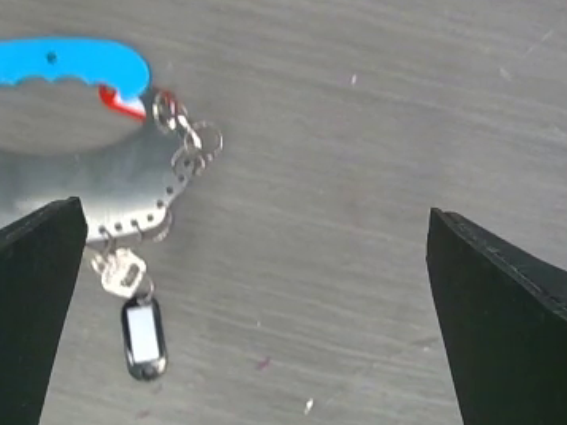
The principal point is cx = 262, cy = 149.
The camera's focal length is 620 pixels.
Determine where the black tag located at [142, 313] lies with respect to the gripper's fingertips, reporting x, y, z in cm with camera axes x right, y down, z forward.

[-6.6, 7.5, 20.3]

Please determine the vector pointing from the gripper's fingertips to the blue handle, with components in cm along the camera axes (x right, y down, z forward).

[-9.5, -7.0, 22.2]

